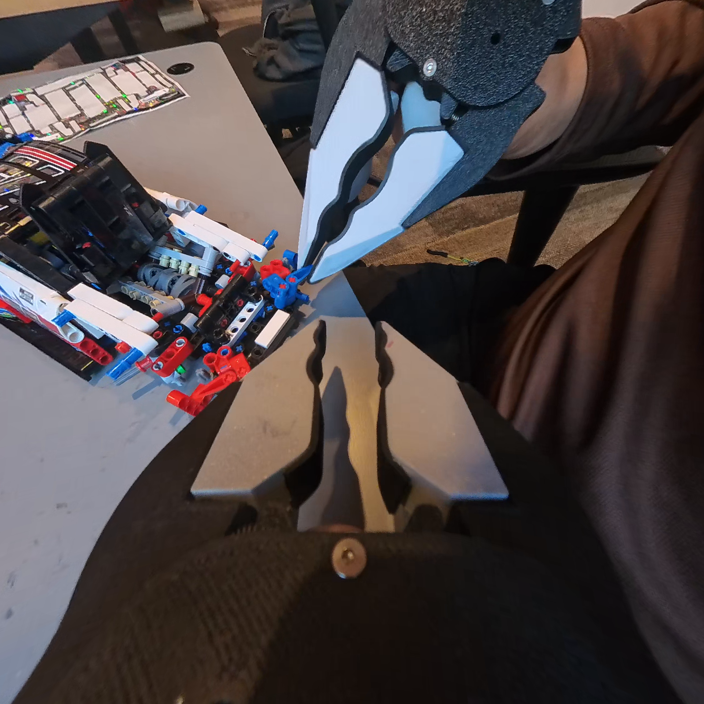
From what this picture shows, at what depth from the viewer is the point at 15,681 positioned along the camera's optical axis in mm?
121

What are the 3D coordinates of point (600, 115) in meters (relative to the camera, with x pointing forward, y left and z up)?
(0.181, -0.152, 0.145)

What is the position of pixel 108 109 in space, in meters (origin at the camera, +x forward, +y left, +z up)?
(0.338, 0.278, 0.277)

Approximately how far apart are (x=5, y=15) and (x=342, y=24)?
1.730 ft

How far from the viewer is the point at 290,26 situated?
0.75 m

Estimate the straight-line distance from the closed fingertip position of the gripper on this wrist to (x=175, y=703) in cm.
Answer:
13.1

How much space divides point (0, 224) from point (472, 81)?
0.23 metres

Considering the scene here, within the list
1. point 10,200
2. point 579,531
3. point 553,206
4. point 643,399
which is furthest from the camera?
point 553,206

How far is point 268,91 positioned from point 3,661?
1104 mm

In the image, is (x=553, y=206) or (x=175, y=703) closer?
(x=175, y=703)

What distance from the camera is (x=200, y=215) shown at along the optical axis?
18.7 centimetres

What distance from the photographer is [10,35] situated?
375 millimetres

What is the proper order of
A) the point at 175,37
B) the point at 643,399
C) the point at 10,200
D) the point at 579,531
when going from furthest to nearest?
1. the point at 175,37
2. the point at 10,200
3. the point at 643,399
4. the point at 579,531

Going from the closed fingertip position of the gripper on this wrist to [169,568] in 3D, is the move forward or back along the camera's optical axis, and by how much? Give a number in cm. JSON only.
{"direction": "back", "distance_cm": 10.4}

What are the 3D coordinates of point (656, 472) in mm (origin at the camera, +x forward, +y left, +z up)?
(121, -125, -50)

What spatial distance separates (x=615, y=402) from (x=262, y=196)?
0.944ft

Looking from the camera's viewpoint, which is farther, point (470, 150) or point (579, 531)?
point (470, 150)

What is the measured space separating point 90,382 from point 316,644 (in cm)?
21.3

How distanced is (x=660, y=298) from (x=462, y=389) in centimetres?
12.2

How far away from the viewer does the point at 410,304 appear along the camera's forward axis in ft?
0.98

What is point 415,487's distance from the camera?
0.220ft

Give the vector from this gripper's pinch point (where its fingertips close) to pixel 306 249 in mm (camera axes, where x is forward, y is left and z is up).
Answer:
(17, 26, 44)

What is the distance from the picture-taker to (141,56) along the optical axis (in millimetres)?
410

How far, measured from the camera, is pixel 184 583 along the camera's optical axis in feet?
0.15

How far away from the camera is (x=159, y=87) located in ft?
1.19

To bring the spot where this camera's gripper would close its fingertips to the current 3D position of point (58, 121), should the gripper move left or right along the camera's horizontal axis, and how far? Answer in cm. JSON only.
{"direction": "left", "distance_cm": 33.1}

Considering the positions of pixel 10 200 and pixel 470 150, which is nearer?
pixel 470 150
